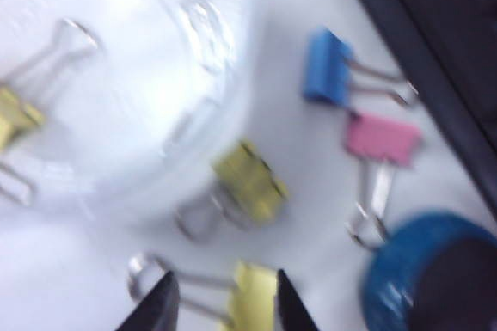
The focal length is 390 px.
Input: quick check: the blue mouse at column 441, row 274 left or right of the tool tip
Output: right
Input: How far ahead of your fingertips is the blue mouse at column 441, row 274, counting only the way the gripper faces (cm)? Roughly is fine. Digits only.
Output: 2
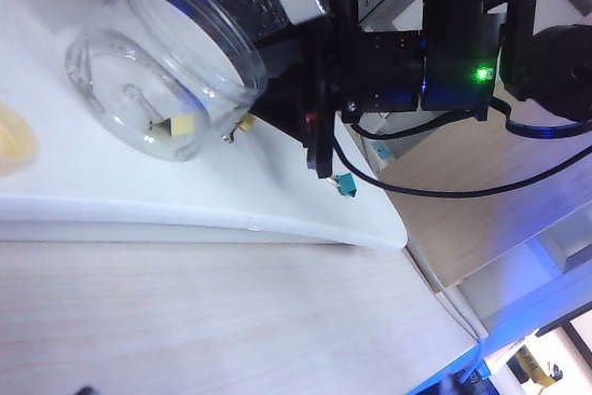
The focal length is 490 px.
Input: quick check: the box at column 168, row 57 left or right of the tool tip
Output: left
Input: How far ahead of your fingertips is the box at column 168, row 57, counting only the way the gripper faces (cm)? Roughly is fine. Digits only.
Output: 19
